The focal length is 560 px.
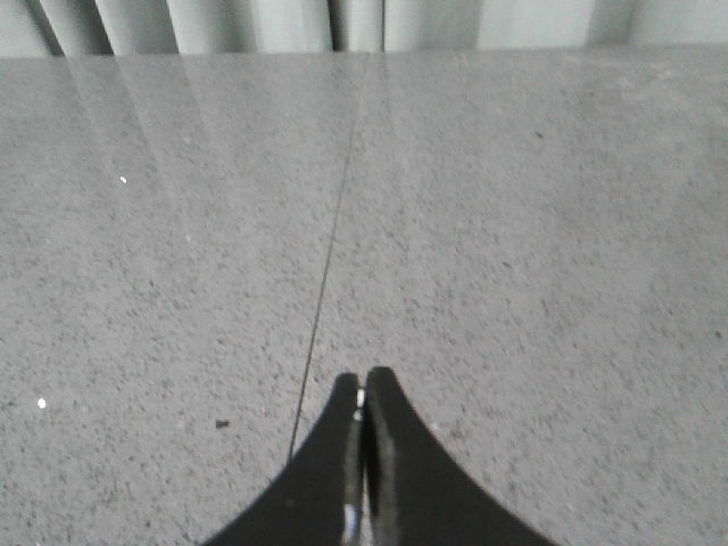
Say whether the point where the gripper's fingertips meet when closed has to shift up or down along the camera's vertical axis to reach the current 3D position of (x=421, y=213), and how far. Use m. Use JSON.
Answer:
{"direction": "up", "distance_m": 0.068}

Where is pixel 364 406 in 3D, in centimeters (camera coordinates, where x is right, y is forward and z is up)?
(0.1, 9.6, -2.5)

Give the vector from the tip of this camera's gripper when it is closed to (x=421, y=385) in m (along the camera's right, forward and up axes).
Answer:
(0.031, 0.196, -0.038)

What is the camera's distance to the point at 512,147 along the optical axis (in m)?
0.490

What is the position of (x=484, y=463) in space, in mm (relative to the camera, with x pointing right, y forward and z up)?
(61, 277, -100)

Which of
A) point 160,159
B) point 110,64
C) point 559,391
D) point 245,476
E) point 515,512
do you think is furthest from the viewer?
point 110,64

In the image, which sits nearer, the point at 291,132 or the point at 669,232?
the point at 669,232

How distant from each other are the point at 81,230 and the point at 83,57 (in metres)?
0.361

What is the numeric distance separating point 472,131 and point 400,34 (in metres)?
0.206

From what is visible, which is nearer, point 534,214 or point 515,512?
point 515,512

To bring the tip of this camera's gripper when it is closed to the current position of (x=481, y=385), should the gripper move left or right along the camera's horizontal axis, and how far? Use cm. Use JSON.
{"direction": "right", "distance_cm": 6.4}

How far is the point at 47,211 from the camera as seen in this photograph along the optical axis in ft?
1.503

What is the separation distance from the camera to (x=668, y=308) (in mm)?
344

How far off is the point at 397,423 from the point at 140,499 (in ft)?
0.769

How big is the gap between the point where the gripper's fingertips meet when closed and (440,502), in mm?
49

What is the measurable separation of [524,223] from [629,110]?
0.668 feet

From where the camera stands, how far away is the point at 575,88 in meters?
0.564

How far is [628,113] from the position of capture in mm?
520

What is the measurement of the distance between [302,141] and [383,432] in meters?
0.455

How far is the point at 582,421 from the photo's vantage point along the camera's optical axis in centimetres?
29.1

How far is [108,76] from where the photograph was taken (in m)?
0.646

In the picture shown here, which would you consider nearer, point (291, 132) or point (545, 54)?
point (291, 132)

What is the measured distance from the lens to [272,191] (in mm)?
461

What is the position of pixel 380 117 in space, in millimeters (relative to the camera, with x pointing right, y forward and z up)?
(19, 543, 138)

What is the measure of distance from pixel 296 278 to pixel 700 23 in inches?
21.71

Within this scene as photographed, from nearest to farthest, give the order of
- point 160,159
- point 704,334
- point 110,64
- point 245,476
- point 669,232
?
point 245,476, point 704,334, point 669,232, point 160,159, point 110,64

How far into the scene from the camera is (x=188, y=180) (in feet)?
1.577
